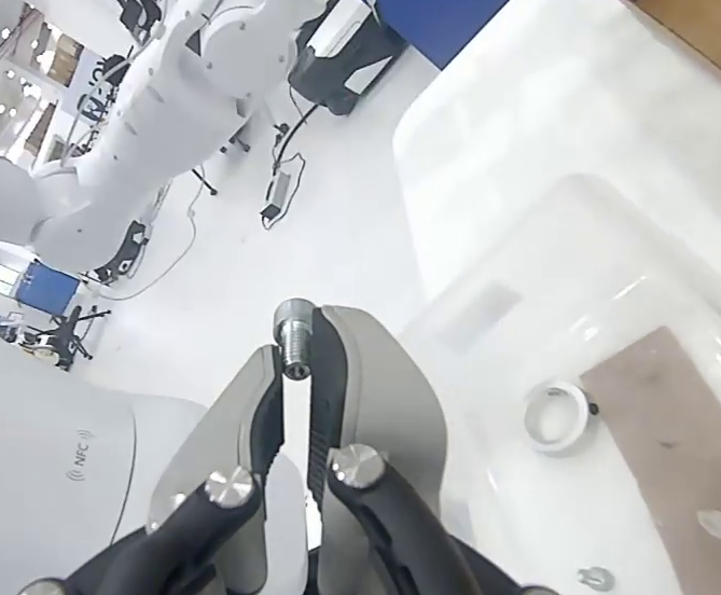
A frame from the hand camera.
- Is distance camera to the point located at (593, 576) smaller than 500mm?
- yep
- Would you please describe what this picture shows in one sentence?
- A two-fingered gripper holds a metal bolt above a white floor, with a white robot arm in the background and a pale translucent bin containing a white ring on the right.
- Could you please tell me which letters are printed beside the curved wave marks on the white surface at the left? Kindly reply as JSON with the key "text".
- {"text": "NFC"}
- The tray located at (655, 308) and the spot at (442, 7): distance in mm?
- 1146mm
- Is the gap between the camera and the tray located at (655, 308) smaller than 800mm?
- yep
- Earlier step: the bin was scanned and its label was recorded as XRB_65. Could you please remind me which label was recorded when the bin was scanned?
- The recorded label was XRB_65.
